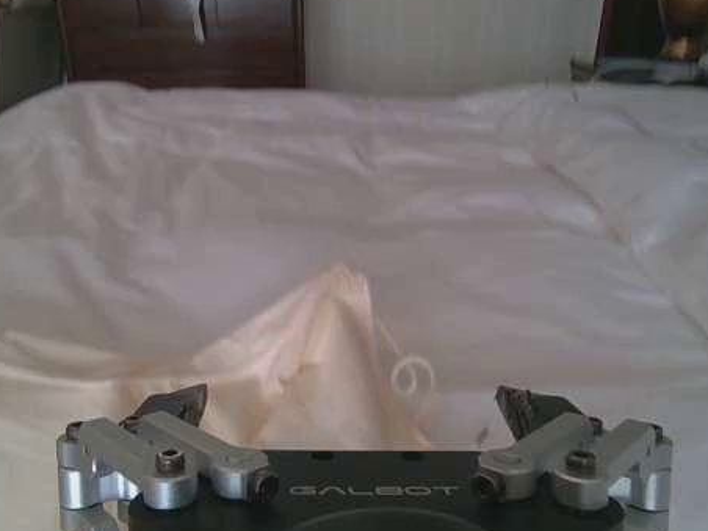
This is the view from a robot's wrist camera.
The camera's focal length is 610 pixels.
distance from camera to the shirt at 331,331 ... 448 millimetres
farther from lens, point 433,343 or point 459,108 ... Point 459,108
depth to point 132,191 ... 808 millimetres
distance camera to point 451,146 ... 1079 millimetres
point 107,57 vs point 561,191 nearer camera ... Point 561,191
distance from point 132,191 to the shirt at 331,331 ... 479 millimetres
